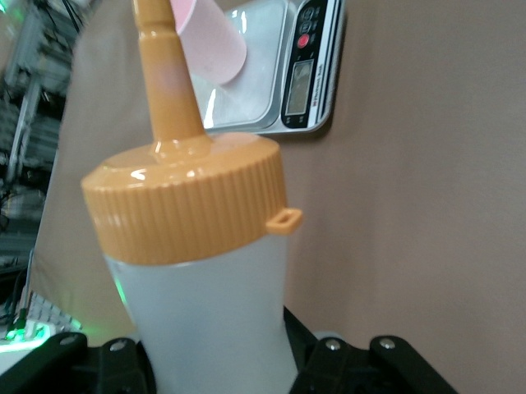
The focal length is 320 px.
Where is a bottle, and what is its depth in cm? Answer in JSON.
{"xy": [192, 219], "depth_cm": 7.5}
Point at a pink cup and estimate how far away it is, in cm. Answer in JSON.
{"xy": [214, 47], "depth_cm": 30.2}
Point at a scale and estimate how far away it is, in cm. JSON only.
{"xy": [280, 93], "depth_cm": 31.6}
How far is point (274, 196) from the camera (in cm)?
8.7
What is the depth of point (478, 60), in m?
0.240
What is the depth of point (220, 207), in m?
0.076
